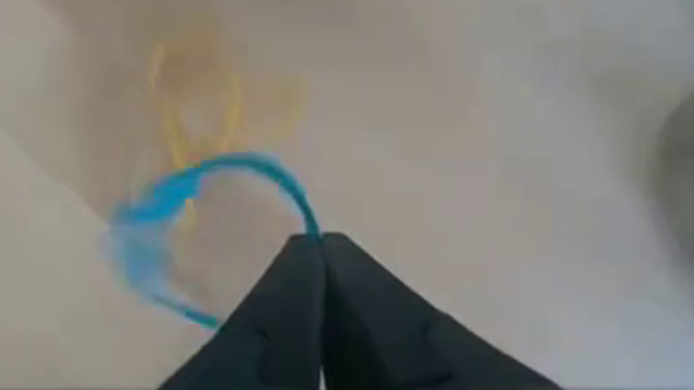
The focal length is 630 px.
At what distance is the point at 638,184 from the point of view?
0.992 ft

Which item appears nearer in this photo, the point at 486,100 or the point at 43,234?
the point at 43,234

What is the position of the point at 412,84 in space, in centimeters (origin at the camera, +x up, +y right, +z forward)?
(4.8, 2.7, 28.3)

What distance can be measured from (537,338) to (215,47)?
17.8 cm

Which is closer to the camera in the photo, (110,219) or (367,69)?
(110,219)

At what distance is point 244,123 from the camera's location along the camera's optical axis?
25.8 cm

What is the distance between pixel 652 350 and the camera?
0.285 meters

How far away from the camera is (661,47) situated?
1.064ft

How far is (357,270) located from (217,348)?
0.031m

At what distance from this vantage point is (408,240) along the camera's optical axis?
266mm

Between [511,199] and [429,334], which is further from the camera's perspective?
[511,199]

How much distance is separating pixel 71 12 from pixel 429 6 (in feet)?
0.521

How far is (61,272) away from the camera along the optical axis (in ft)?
0.737

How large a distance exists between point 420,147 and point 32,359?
0.576 ft

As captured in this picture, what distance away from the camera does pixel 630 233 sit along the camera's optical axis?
0.296 meters

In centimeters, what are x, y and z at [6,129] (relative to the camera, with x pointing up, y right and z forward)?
(2.5, -13.3, 23.0)

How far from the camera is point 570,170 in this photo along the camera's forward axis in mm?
295

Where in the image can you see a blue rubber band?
[211, 195]
